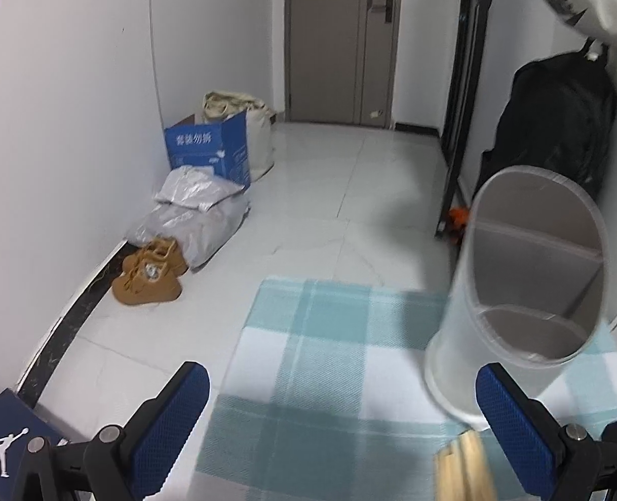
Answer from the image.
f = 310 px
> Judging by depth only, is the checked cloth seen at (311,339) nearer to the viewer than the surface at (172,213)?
Yep
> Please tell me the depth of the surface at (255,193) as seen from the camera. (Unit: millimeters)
Somewhere near 1416 mm.
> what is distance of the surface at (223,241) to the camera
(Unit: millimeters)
Roughly 1080 mm.
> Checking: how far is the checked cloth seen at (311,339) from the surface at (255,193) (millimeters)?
Just about 1215 mm.
